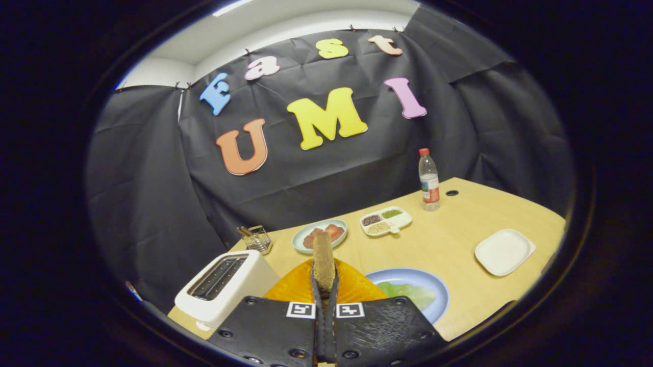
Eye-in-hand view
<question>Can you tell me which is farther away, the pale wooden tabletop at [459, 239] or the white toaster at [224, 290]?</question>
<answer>The pale wooden tabletop.</answer>
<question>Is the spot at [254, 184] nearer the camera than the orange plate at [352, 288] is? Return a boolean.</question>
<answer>False</answer>
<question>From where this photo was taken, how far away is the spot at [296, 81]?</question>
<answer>Roughly 0.727 m.</answer>
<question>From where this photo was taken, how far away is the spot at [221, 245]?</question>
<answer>Roughly 0.775 m.</answer>
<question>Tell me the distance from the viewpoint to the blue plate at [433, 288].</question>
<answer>Roughly 0.184 m.</answer>
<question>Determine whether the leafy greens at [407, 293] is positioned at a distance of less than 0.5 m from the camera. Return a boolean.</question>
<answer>True</answer>
